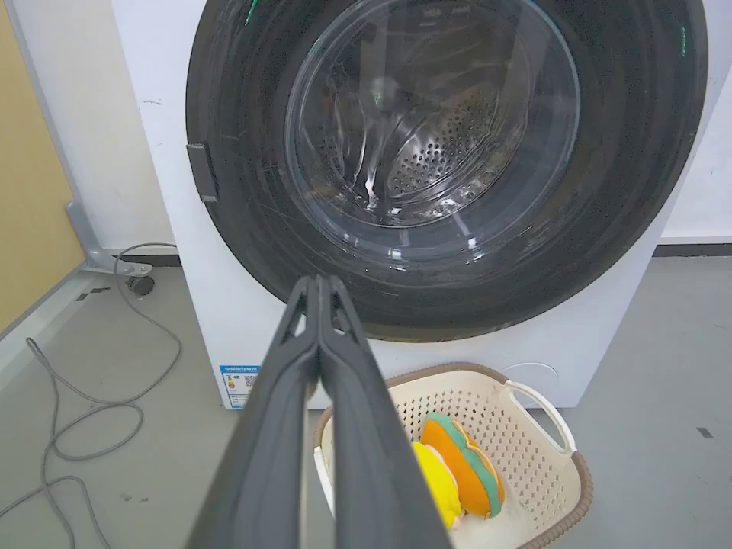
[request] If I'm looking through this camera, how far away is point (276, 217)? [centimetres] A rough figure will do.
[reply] 43
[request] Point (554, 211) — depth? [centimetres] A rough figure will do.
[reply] 43
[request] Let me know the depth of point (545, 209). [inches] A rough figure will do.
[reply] 17
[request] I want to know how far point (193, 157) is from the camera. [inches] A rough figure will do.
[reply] 14
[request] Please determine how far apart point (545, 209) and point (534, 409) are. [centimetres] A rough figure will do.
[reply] 42
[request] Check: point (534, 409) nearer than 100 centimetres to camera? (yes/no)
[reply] yes
